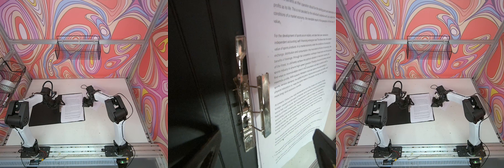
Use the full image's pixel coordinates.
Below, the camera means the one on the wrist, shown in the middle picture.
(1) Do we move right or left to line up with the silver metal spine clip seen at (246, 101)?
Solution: I'd say left.
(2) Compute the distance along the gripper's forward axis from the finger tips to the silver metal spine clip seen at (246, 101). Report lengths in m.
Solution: Around 0.020 m to go.
